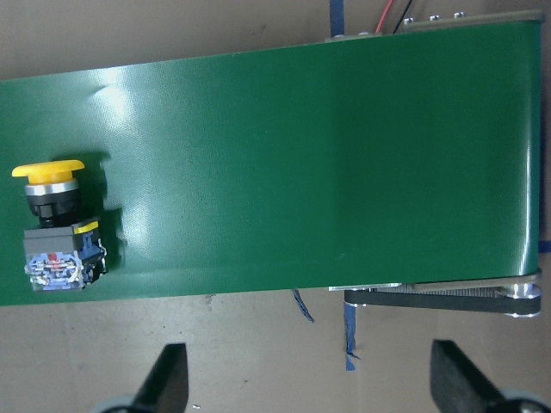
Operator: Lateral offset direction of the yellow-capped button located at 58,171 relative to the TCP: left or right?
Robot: left
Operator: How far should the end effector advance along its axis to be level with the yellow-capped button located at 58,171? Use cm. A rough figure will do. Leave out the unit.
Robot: 9
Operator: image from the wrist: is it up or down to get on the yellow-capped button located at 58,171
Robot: up
